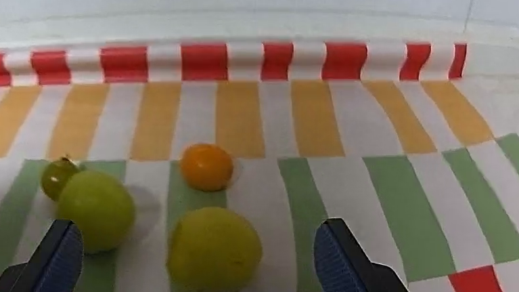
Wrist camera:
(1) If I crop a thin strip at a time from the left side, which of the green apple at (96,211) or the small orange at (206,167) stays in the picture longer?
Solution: the small orange
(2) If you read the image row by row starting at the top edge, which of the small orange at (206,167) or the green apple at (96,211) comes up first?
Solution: the small orange
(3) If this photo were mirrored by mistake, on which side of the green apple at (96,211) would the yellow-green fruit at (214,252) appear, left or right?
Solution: left
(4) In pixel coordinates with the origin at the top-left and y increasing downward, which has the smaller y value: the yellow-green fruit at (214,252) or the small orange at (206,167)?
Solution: the small orange
